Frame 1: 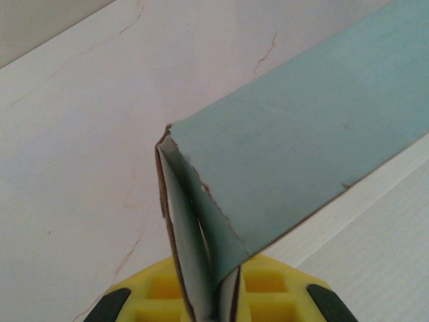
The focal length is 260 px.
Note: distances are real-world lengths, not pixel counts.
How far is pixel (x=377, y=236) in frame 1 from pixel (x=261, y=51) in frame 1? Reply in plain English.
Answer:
Pixel (x=261, y=51) in frame 1 lies at a distance from pixel (x=377, y=236) in frame 1 of about 0.187 m.
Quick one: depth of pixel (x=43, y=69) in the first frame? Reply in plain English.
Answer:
As far as I can tell, pixel (x=43, y=69) in the first frame is 0.287 m from the camera.
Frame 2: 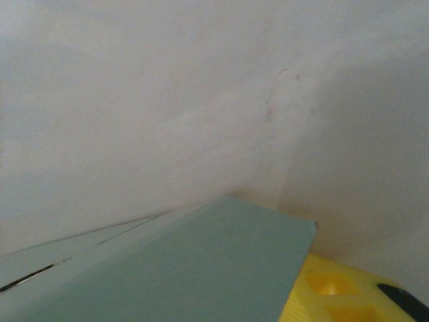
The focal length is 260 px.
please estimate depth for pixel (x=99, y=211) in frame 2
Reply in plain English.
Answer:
Pixel (x=99, y=211) in frame 2 sits 0.132 m from the camera.
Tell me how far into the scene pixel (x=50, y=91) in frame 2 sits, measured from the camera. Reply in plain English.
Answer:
Measured from the camera, pixel (x=50, y=91) in frame 2 is 0.135 m away.
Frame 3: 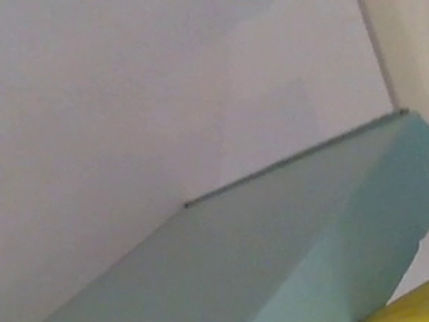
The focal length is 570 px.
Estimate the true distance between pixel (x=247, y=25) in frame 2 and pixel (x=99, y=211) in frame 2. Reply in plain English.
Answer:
The 3D distance between pixel (x=247, y=25) in frame 2 and pixel (x=99, y=211) in frame 2 comes to 0.108 m.
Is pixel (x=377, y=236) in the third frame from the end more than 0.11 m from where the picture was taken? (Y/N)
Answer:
Y
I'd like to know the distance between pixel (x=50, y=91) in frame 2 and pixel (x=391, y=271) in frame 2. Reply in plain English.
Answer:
As the crow flies, pixel (x=50, y=91) in frame 2 to pixel (x=391, y=271) in frame 2 is 0.162 m.
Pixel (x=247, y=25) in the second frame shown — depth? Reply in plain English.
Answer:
Pixel (x=247, y=25) in the second frame shown has a depth from the camera of 0.081 m.
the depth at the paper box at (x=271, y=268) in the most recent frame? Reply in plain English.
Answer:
The camera's distance to the paper box at (x=271, y=268) in the most recent frame comes out to 0.148 m.
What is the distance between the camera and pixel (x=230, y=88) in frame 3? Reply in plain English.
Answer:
Measured from the camera, pixel (x=230, y=88) in frame 3 is 0.398 m away.
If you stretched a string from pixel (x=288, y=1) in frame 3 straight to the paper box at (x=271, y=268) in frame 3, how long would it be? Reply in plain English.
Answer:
Going straight from pixel (x=288, y=1) in frame 3 to the paper box at (x=271, y=268) in frame 3 covers 0.408 m.
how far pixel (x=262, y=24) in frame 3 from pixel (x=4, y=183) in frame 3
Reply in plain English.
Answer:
The distance from pixel (x=262, y=24) in frame 3 to pixel (x=4, y=183) in frame 3 is 0.291 m.
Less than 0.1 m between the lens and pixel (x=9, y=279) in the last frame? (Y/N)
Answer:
N
